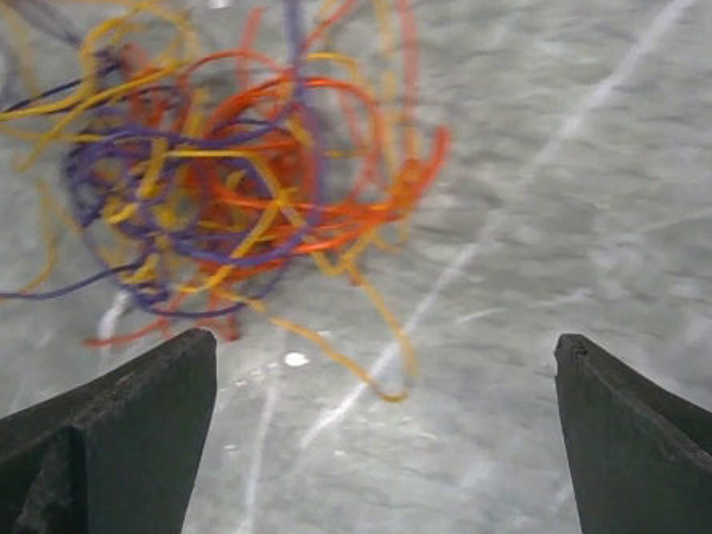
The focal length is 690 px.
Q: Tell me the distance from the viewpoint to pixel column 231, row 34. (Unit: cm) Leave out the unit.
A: 27.3
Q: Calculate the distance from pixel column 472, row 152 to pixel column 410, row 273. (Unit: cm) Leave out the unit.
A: 4.8
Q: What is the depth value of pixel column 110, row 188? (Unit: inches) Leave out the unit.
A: 11.1
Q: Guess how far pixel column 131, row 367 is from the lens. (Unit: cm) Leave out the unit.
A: 12.0
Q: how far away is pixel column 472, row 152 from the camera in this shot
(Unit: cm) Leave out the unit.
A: 23.7
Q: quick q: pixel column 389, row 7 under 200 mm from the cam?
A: Nope.
